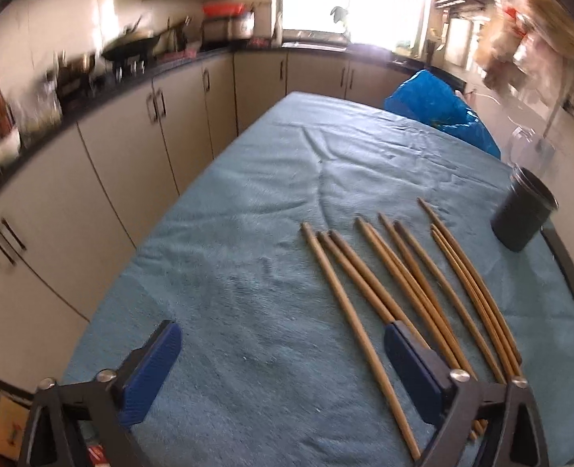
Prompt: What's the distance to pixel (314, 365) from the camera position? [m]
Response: about 0.149 metres

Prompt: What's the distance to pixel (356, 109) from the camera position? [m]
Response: about 0.512 metres

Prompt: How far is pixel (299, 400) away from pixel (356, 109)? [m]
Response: about 0.574 metres

